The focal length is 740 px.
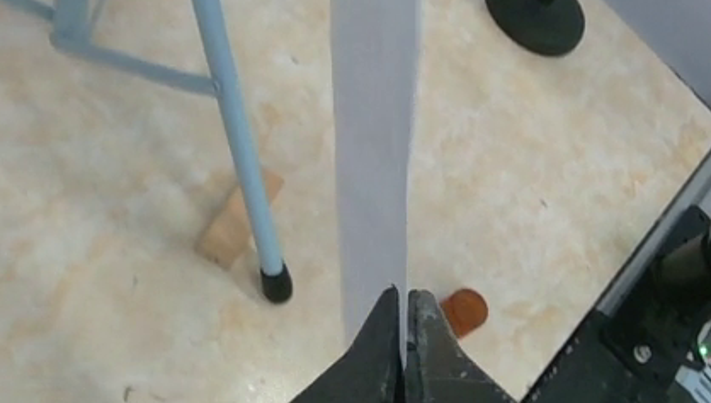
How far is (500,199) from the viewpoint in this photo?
596mm

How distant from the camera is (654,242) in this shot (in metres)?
0.64

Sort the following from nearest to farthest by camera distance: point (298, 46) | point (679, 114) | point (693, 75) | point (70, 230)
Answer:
point (70, 230), point (298, 46), point (679, 114), point (693, 75)

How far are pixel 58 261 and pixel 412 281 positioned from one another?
0.765 feet

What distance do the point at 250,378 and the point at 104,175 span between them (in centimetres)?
15.9

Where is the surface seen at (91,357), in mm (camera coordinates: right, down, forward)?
(-150, 89, 427)

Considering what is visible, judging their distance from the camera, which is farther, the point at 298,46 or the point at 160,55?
the point at 298,46

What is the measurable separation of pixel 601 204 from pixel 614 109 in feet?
0.39

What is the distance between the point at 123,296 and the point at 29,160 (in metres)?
0.10

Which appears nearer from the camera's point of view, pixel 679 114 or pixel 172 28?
pixel 172 28

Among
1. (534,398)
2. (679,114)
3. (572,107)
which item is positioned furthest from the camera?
(679,114)

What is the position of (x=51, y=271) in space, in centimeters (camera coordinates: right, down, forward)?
(-17.7, 4.1, 44.1)

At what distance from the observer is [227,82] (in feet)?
1.26

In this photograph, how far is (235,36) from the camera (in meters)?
0.57

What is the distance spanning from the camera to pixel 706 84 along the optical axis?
826 millimetres

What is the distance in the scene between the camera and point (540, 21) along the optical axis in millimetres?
698

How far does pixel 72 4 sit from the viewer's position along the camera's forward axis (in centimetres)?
45.3

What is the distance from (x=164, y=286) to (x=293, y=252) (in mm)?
89

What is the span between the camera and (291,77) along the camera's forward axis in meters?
0.57

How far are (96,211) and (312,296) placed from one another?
0.15 m

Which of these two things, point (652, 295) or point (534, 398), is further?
point (652, 295)

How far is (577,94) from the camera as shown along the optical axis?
27.33 inches

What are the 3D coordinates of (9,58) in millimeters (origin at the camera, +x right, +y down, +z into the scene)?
(-224, -93, 494)
